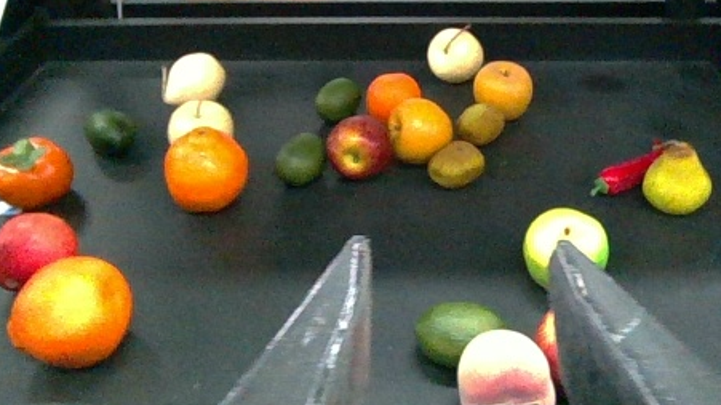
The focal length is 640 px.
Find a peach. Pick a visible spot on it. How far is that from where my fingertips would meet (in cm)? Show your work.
Where the fingertips would meet: at (452, 263), depth ≈ 10.0 cm
Peach: at (502, 367), depth ≈ 49.8 cm
Ahead = object depth - fingertip depth = 49.8 - 10.0 = 39.8 cm
Right of the fingertips ≈ 7.1 cm
Down from the fingertips ≈ 17.1 cm
Straight-line distance = sqrt(ahead^2 + right^2 + down^2) = sqrt(39.8^2 + 7.1^2 + 17.1^2) = 43.9 cm
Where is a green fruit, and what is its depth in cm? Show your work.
Location: (459, 330)
Edge pixels: (422, 354), (481, 305)
Span in pixels = sqrt((481 - 422)^2 + (354 - 305)^2) = 77 px
True span ≈ 6.9 cm
Depth = focal length * true span / span in pixels = 640 * 6.9 / 77 = 57.4 cm
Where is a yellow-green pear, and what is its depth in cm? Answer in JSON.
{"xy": [675, 180], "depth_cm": 73.8}
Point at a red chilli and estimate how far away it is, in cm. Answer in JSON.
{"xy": [625, 170], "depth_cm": 79.3}
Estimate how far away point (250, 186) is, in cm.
80.2
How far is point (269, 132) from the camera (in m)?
0.913
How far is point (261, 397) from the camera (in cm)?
6.6
